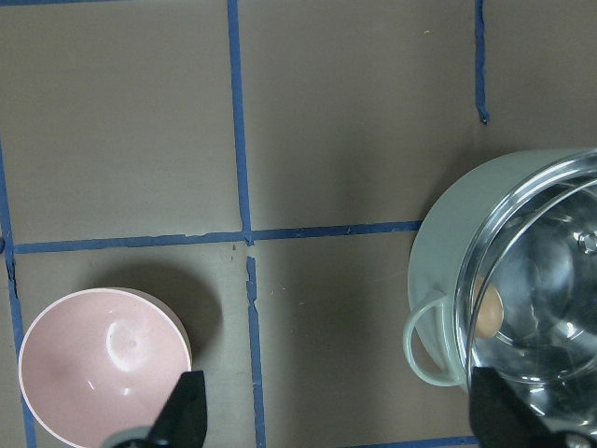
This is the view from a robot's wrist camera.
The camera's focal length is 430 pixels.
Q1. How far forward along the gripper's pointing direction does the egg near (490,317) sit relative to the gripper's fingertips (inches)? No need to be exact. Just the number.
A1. 9

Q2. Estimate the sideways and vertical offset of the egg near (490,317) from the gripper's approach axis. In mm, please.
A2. 158 right, 50 down

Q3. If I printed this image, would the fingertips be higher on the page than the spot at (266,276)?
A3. no

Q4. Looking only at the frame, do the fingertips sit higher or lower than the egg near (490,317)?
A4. lower

